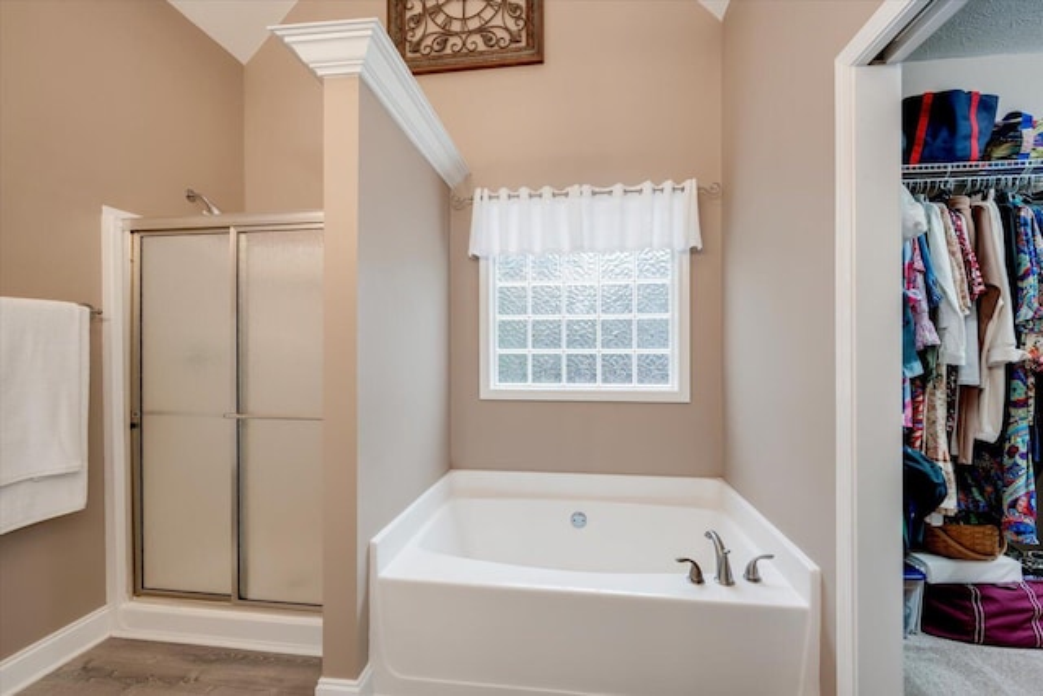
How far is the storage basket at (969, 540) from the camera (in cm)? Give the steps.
Edge pixels: (923, 540), (1006, 543)
Actual size ~ 34.2 cm
Apparent size = sqrt((1006 - 923)**2 + (543 - 540)**2) = 83 px
Focal length ~ 460 px
Depth = focal length * actual size / apparent size = 460 * 34.2 / 83 = 189.5 cm
